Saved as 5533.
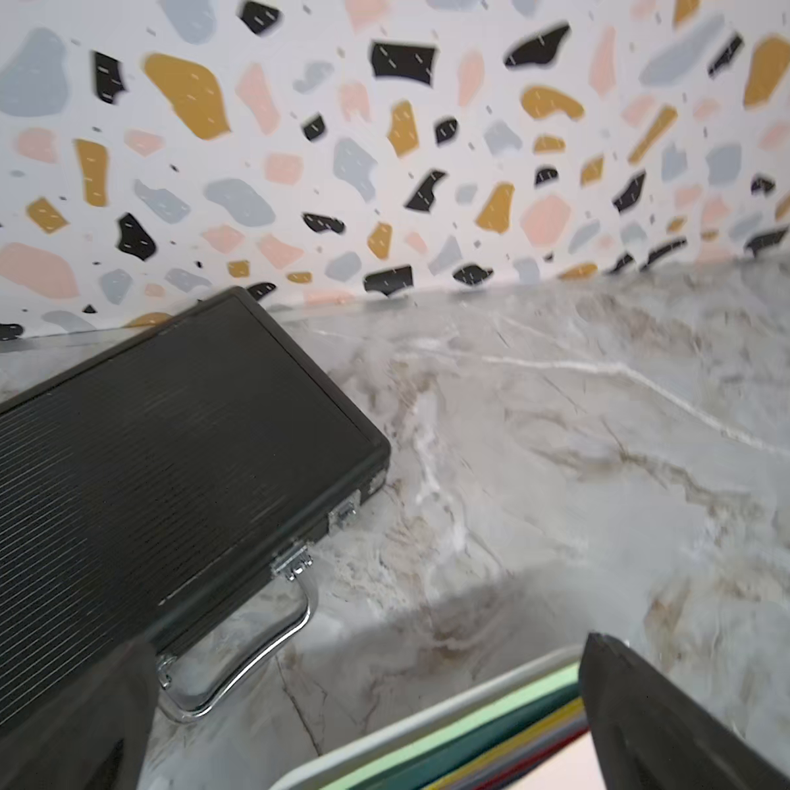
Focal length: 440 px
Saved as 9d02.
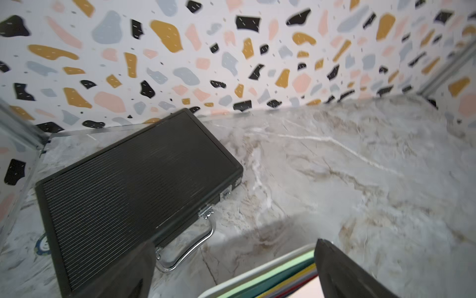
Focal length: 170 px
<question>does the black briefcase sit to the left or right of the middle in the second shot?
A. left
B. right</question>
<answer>A</answer>
